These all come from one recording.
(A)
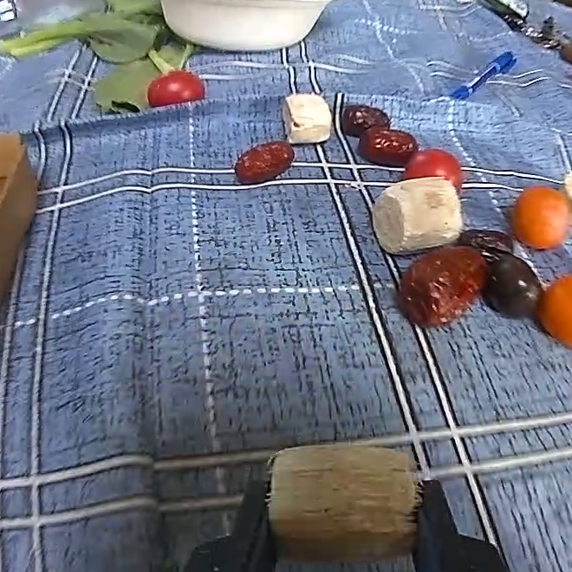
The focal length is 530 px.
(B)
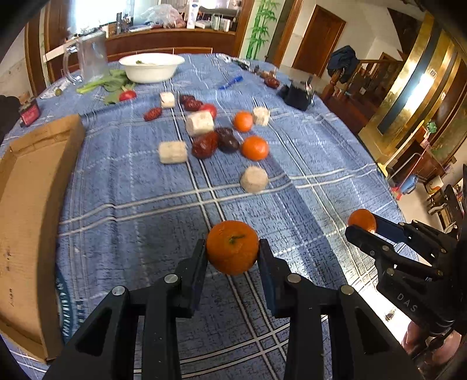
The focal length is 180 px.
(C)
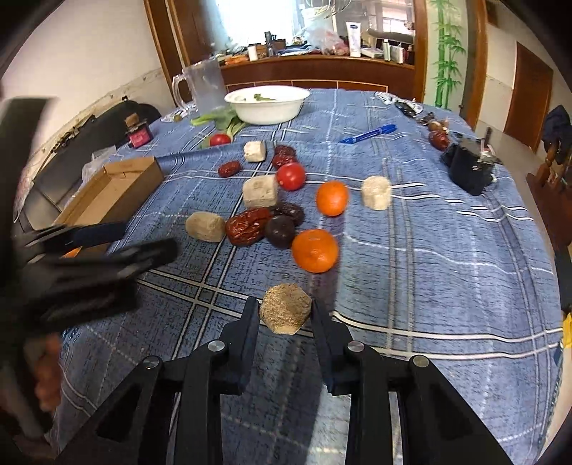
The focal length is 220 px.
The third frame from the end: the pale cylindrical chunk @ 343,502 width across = 31 mm
